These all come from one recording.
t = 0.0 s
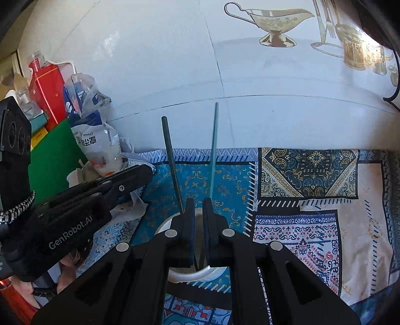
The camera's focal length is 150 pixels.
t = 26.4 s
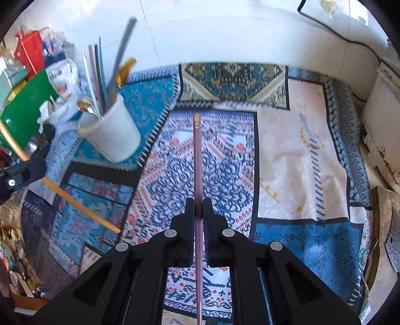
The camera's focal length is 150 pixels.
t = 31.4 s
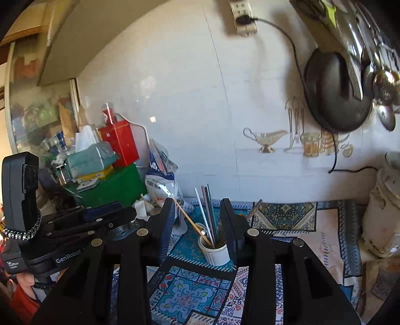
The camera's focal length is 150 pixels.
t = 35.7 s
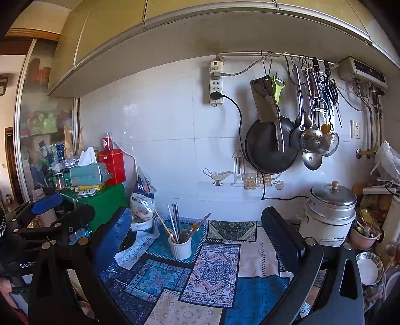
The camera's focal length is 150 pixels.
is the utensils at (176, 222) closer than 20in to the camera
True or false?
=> False
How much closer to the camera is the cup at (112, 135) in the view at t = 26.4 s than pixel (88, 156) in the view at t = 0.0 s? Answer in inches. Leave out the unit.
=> 2.4
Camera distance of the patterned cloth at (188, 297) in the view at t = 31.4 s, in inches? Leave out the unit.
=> 11.6
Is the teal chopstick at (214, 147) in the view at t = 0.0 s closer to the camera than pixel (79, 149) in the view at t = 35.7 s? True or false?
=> True
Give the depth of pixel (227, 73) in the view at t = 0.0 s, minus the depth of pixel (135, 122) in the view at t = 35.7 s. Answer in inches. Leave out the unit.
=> -21.1
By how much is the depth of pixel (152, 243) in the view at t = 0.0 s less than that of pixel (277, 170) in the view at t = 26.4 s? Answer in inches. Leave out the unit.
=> 5.0
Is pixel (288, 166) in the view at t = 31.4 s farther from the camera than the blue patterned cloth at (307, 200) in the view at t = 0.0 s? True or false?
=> True
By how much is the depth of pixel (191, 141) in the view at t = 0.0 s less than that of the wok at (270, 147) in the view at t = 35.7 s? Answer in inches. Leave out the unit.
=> 7.7
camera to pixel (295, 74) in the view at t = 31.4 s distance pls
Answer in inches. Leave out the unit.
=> 11.3
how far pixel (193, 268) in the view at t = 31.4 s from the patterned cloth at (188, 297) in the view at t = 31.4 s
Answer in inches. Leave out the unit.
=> 4.0
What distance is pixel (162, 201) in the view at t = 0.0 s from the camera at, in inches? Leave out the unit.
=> 13.1
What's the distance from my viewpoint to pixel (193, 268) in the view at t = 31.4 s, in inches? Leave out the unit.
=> 15.2
